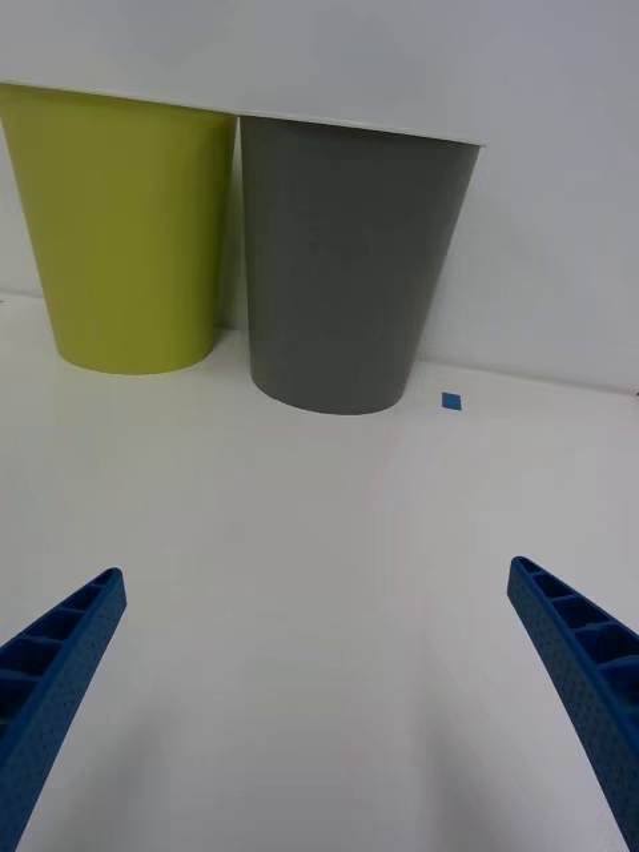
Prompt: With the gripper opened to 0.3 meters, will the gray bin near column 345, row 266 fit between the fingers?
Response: Yes.

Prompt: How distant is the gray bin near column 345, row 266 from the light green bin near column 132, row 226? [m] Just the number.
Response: 0.187

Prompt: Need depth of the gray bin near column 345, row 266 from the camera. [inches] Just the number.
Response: 15.8

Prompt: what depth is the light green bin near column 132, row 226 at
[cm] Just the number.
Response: 44.0

